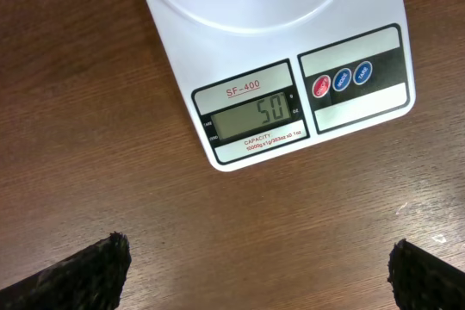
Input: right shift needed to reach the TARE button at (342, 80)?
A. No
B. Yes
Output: B
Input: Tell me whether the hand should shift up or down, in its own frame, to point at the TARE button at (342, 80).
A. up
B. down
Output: A
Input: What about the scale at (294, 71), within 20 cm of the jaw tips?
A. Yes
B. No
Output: A
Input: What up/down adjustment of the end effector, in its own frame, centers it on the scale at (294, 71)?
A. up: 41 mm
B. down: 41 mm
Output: A
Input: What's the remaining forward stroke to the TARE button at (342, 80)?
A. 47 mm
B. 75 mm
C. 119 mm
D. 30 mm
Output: C
